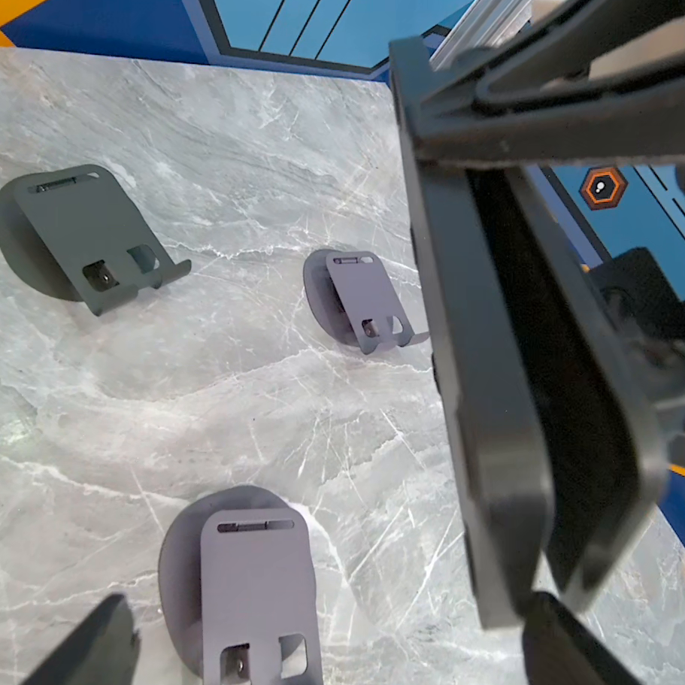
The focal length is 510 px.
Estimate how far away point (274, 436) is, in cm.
30.0
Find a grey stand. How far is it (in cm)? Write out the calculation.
Location: (234, 562)
Opposite edges: (165, 622), (315, 592)
Apparent span = sqrt((315 - 165)**2 + (622 - 592)**2) = 153 px
Physical span ~ 7.0 cm
Depth = focal length * physical span / apparent span = 510 * 7.0 / 153 = 23.3 cm
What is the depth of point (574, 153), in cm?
8.1
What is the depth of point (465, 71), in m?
0.096
